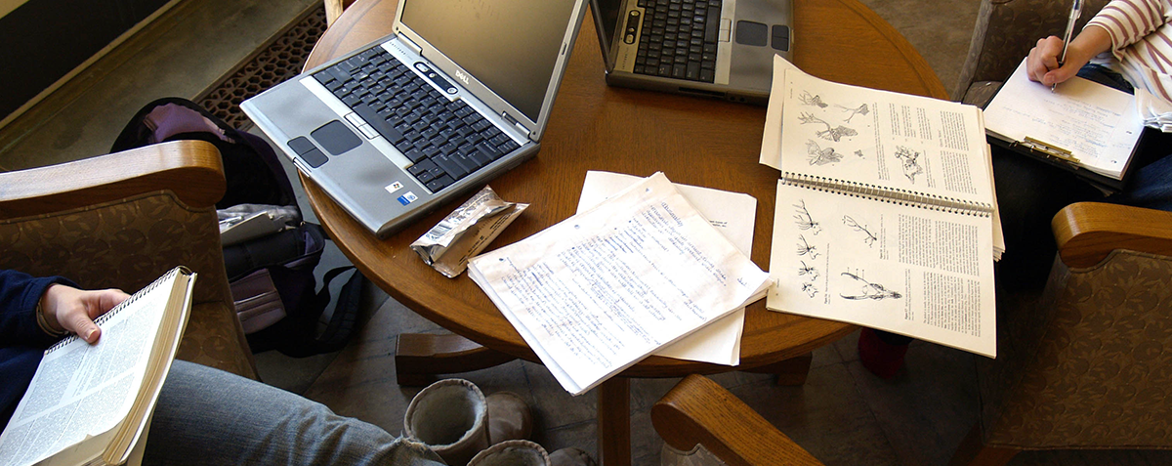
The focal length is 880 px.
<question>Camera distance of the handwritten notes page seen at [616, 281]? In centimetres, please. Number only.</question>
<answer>100.2</answer>
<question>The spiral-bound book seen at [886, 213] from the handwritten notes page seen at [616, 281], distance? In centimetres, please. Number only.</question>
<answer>35.2</answer>
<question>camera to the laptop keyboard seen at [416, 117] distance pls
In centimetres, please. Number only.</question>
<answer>114.1</answer>
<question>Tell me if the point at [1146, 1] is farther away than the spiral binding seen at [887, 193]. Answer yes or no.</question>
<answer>Yes.</answer>
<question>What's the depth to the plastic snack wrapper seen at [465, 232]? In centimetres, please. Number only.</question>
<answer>101.7</answer>
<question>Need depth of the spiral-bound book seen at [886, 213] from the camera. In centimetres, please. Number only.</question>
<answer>108.3</answer>
